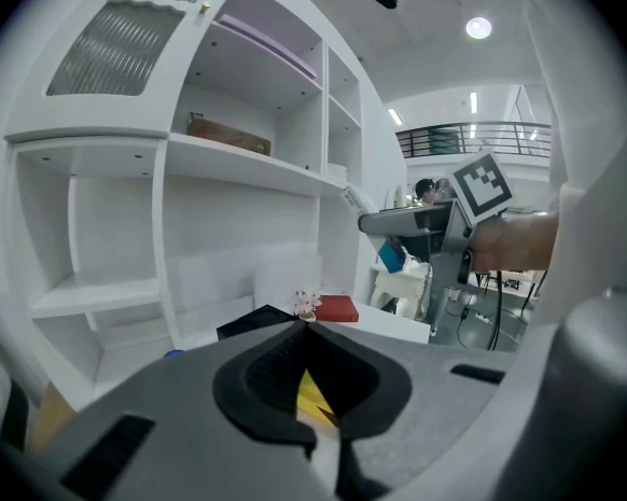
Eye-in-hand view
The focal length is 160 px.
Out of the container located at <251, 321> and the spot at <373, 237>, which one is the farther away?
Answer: the container located at <251, 321>
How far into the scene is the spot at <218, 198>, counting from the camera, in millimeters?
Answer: about 493 millimeters
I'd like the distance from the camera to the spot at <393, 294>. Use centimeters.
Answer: about 134 centimeters
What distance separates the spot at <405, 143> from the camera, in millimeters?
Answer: about 3735 millimeters
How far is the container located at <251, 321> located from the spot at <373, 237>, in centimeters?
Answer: about 42 centimeters
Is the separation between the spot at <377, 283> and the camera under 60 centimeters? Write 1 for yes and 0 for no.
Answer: 0
